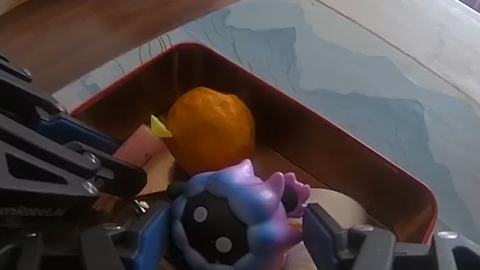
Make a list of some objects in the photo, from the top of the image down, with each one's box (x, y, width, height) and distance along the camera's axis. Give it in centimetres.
brown tray: [73, 43, 364, 199], 23.1 cm
orange fruit: [164, 87, 91, 88], 20.5 cm

